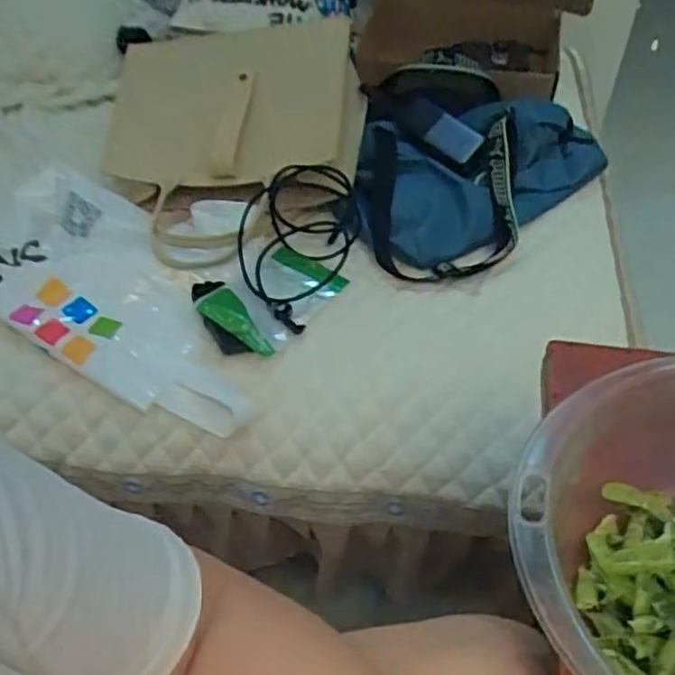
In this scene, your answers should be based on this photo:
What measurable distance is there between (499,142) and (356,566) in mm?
570

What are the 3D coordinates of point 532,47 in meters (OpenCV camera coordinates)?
(0.331, -0.492, 1.189)

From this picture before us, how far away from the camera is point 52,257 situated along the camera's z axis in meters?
0.861

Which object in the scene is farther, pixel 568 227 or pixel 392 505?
pixel 568 227

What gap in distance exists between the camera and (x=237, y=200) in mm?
910

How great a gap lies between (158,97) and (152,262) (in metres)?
0.440

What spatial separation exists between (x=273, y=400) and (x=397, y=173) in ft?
1.163

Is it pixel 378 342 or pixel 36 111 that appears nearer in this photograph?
pixel 378 342

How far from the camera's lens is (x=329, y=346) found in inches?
31.93

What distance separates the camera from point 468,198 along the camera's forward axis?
924 millimetres

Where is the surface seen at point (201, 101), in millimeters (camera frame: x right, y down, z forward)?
(-208, -362, 1075)

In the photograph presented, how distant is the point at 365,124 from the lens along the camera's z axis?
1.025 m

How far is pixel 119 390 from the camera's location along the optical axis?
78.4 centimetres

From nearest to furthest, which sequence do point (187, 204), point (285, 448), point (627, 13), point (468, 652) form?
1. point (468, 652)
2. point (285, 448)
3. point (187, 204)
4. point (627, 13)

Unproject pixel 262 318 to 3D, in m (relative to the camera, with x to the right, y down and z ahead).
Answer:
(-0.088, -0.023, 0.822)

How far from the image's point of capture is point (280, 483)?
782 mm

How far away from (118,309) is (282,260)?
209 mm

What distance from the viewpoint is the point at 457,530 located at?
789 millimetres

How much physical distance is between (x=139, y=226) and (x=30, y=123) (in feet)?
1.361

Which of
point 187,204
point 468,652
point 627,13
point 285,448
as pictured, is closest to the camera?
point 468,652

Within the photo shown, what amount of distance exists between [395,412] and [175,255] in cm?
32.9

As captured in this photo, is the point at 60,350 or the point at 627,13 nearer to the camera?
the point at 60,350

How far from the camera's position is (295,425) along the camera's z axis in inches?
30.38
